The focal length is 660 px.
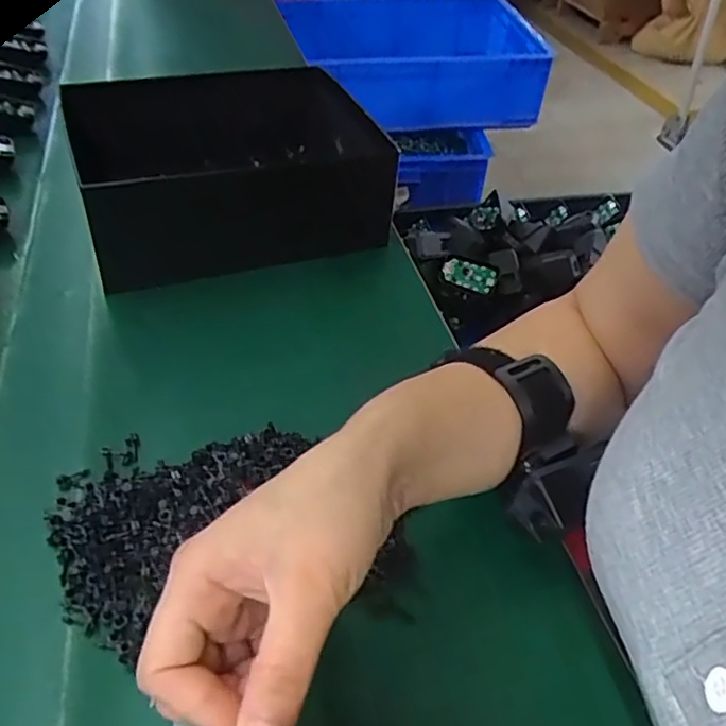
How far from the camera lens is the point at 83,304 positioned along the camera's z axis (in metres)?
0.445

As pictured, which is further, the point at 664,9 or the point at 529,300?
the point at 664,9

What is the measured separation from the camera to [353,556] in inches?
9.24

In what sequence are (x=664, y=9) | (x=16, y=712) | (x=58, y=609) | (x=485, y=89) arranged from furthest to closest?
(x=664, y=9) > (x=485, y=89) > (x=58, y=609) > (x=16, y=712)

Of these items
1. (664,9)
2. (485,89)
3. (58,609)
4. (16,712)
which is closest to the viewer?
(16,712)

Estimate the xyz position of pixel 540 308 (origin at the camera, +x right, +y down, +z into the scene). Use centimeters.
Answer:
(10.2, -3.1, 38.0)

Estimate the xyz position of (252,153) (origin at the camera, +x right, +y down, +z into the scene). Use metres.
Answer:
(-0.102, -0.193, 0.608)

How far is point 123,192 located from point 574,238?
0.590 m

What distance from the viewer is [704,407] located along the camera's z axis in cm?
21.6

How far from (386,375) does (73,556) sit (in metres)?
0.262

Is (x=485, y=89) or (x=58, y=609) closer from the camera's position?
(x=58, y=609)

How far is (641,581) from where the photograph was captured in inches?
8.51

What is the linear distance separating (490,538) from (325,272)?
0.881ft

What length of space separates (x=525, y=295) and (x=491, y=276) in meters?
0.051

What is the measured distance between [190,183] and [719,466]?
0.361m

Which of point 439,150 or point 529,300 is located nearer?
point 529,300

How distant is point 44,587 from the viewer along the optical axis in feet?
1.023

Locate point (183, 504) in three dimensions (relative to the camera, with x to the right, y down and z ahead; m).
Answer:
(-0.093, 0.073, 0.340)

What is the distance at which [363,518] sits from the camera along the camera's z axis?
24.0 cm

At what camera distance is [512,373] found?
322 mm

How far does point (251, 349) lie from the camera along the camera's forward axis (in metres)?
0.473

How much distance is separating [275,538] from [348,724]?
0.383 feet

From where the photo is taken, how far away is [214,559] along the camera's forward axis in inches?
9.01
